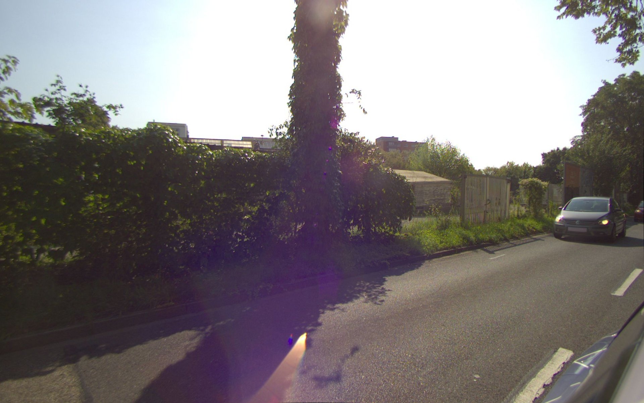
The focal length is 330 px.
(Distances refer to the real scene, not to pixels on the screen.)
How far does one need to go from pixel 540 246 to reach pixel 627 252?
201cm

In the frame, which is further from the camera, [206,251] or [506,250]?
[506,250]

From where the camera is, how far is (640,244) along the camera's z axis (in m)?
10.8

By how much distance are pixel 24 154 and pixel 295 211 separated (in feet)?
15.4

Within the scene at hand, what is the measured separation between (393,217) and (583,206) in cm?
1010

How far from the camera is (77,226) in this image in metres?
4.46

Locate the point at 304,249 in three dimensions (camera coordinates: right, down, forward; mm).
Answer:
(-275, 1000, 6761)

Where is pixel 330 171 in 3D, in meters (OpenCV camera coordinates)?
(0.25, -0.51, 6.58)

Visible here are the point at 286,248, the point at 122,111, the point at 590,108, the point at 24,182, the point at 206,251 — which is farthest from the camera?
the point at 590,108

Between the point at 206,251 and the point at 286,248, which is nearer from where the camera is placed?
the point at 206,251

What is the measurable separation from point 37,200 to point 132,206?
3.46 ft

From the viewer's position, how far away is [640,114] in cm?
3403

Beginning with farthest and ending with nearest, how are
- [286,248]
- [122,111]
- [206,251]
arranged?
[286,248] > [206,251] > [122,111]

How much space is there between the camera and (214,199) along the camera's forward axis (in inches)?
232

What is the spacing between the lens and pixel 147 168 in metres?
4.97

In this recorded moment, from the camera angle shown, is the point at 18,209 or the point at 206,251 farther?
the point at 206,251

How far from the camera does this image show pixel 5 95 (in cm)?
420

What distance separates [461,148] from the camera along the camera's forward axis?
1437 inches

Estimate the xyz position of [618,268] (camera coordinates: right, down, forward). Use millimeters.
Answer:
(6356, 1445, 7041)

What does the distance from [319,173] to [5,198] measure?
4.67 m

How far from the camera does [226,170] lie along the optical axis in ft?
20.4

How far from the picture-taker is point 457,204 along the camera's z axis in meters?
11.5

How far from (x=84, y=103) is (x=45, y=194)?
1245 millimetres
